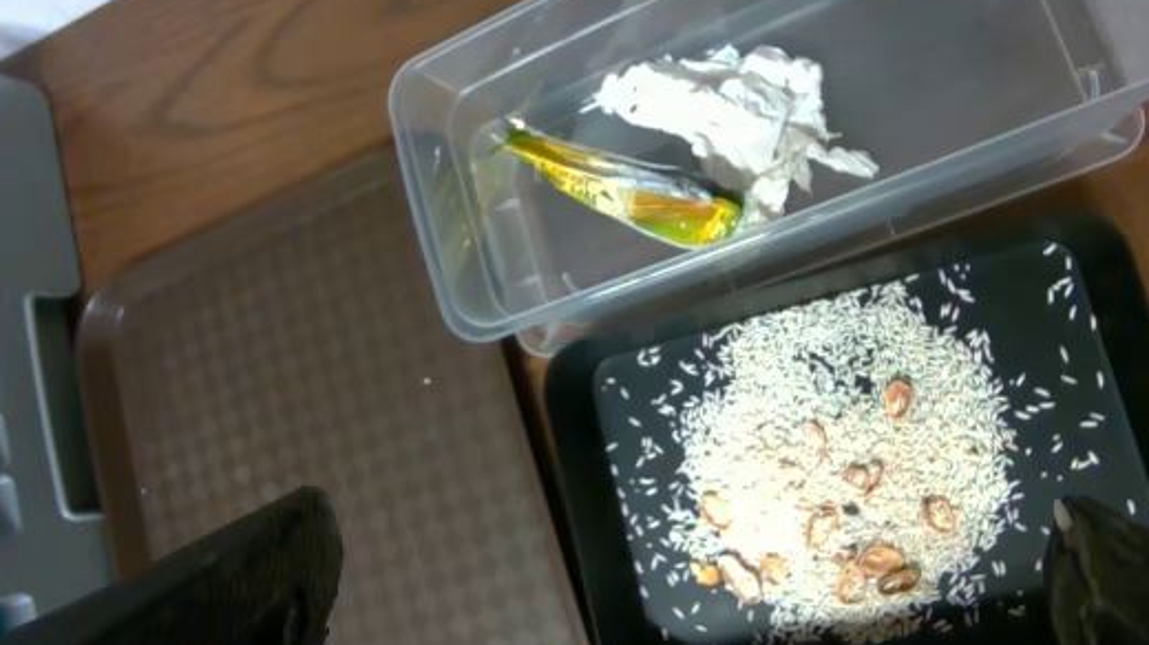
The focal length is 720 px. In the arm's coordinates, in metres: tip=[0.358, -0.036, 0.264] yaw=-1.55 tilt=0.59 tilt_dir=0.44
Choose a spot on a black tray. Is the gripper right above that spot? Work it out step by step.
Black tray: at (1147, 480)
Where the gripper would land: (828, 418)
Offset right in the image: about 0.141 m
Offset up in the image: about -0.025 m
Image right, in the arm's axes = (cos(yaw), sin(yaw)) = (cos(-1.55), sin(-1.55)) = (0.021, -1.000)
Image up, in the arm's axes = (-sin(yaw), cos(yaw)) = (1.000, 0.021)
Move = offset right * image right + offset up * image up = 0.141 * (0.021, -1.000) + (-0.025) * (1.000, 0.021) = (-0.022, -0.142) m
Target = tip + move = (0.358, -0.036) + (-0.022, -0.142) = (0.336, -0.178) m
Length of the move = sqrt((-0.022)^2 + (-0.142)^2) = 0.144 m
Lined up (within 0.02 m)? 0.144 >= 0.02, so no
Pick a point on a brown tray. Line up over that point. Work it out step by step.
Brown tray: at (279, 372)
Where the gripper would land: (828, 418)
Offset right in the image: about -0.333 m
Offset up in the image: about 0.020 m
Image right, in the arm's axes = (cos(yaw), sin(yaw)) = (cos(-1.55), sin(-1.55)) = (0.021, -1.000)
Image up, in the arm's axes = (-sin(yaw), cos(yaw)) = (1.000, 0.021)
Move = offset right * image right + offset up * image up = -0.333 * (0.021, -1.000) + 0.020 * (1.000, 0.021) = (0.013, 0.333) m
Target = tip + move = (0.358, -0.036) + (0.013, 0.333) = (0.371, 0.297) m
Length of the move = sqrt(0.013^2 + 0.333^2) = 0.333 m
Already lined up (within 0.02 m)? 0.333 >= 0.02, so no
